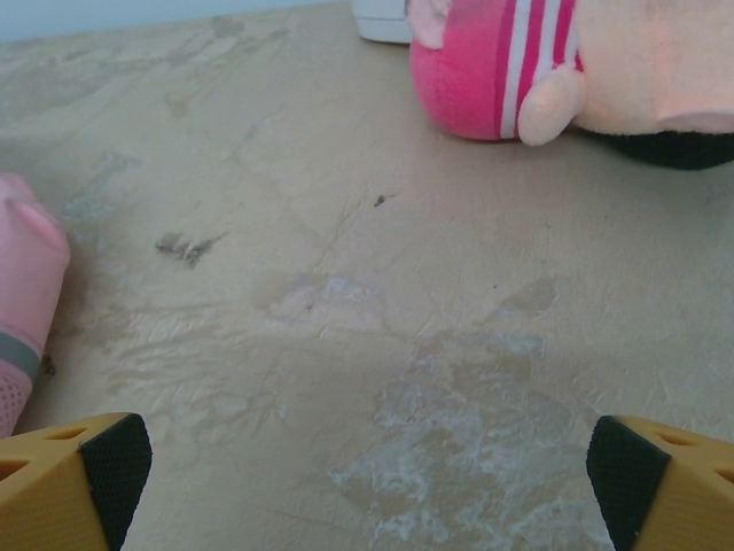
Q: lateral offset of the pink hat at pixel (475, 80) from the end effector's fingertips.
1: right 47 millimetres
2: left 47 millimetres
1

Give the along-axis distance from the fingertip plane to the pink hat at pixel (475, 80).
1: 71 millimetres
2: 328 millimetres
3: 152 millimetres
4: 708 millimetres
3

As viewed from the wrist camera, by how much is the pink hat at pixel (475, 80) above or below the gripper's line?
1: down 63 millimetres
2: up 63 millimetres
2

